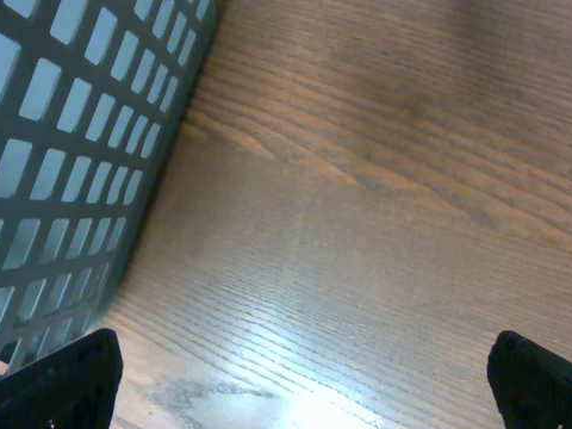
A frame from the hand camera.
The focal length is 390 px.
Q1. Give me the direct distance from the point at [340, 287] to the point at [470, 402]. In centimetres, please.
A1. 13.1 cm

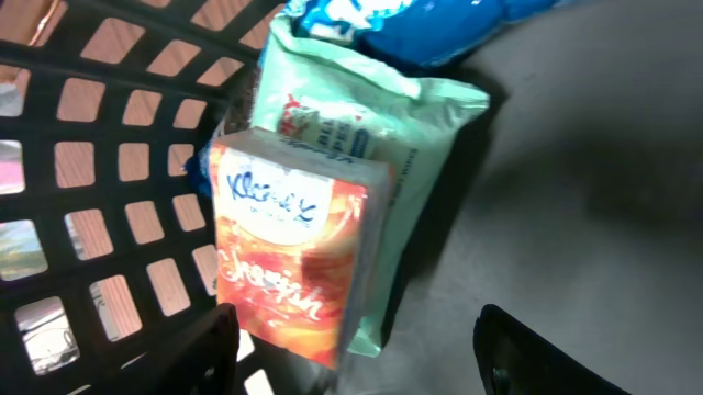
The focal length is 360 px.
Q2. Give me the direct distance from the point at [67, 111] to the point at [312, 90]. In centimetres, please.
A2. 9.4 cm

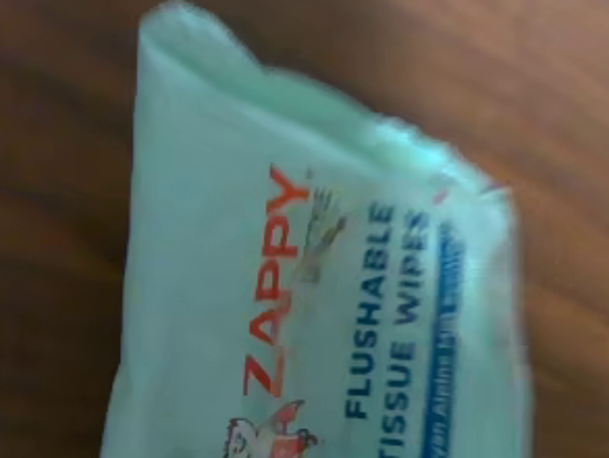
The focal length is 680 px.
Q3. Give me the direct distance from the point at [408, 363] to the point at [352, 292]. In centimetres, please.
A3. 1.5 cm

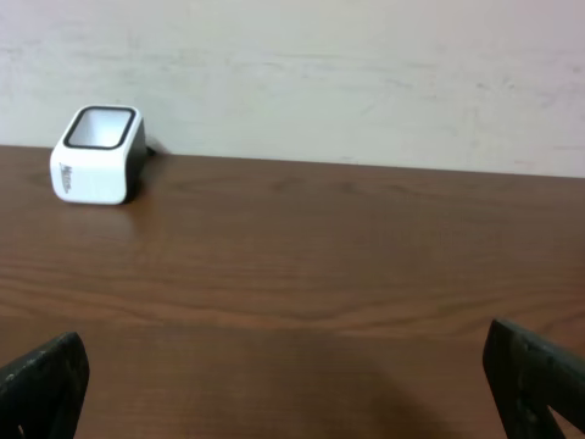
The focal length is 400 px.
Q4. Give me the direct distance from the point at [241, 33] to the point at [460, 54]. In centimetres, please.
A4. 28.5 cm

